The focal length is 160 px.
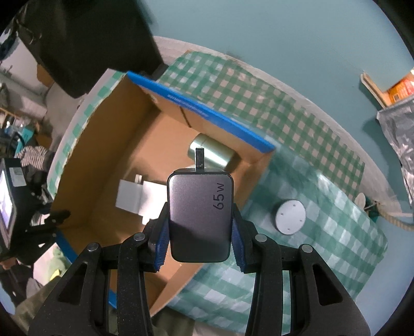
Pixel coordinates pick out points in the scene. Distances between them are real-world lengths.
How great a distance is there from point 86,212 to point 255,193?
0.335 meters

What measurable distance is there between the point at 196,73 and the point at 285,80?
420mm

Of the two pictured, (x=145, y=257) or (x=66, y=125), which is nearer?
(x=145, y=257)

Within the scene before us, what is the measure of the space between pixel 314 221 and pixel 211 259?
253 millimetres

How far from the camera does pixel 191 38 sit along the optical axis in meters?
0.616

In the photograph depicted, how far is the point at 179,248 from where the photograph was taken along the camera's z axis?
3.97 inches

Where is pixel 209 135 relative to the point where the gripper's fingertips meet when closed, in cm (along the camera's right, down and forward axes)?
(1.2, -8.7, 11.9)

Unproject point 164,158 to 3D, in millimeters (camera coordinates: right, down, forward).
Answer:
(-63, -16, 278)

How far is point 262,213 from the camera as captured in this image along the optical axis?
0.823 feet

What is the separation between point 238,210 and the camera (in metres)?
0.108

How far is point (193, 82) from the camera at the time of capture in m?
0.681

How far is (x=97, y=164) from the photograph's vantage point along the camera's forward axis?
0.241m

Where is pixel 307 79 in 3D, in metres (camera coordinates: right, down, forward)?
(0.429, -0.351, 0.462)

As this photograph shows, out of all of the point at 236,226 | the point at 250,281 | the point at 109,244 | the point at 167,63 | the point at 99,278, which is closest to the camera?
the point at 99,278

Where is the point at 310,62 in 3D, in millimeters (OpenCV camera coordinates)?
(396, -379, 376)

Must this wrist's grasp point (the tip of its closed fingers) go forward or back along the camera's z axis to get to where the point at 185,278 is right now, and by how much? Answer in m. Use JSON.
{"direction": "forward", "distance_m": 0.029}

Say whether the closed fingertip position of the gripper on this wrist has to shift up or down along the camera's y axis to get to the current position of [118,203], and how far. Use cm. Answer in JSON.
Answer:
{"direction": "down", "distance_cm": 2.7}

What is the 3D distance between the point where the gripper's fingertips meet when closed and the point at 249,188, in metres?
0.066

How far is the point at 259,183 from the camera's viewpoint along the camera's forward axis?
258 mm

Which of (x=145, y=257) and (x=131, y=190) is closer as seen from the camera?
(x=145, y=257)

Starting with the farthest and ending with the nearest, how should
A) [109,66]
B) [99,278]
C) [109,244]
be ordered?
[109,66] → [109,244] → [99,278]

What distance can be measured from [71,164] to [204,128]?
21.5 centimetres

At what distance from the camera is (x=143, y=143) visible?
0.939 feet

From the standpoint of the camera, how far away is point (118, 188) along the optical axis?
279 millimetres

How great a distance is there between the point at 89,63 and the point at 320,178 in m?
0.946

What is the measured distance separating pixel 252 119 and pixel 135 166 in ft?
1.705

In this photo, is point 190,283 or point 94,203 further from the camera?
point 94,203
